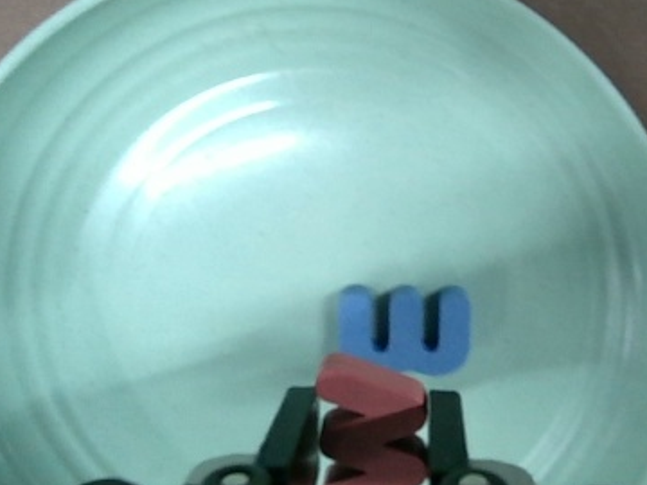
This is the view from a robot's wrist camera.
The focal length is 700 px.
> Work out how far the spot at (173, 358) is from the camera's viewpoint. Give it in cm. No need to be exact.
about 21 cm
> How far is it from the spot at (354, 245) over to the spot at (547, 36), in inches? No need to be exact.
about 3 in
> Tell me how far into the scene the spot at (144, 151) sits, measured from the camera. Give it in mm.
about 196 mm
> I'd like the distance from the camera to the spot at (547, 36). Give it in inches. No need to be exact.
about 6 in
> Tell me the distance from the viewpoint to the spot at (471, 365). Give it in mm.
about 203 mm
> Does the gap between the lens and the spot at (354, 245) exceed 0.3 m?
nope
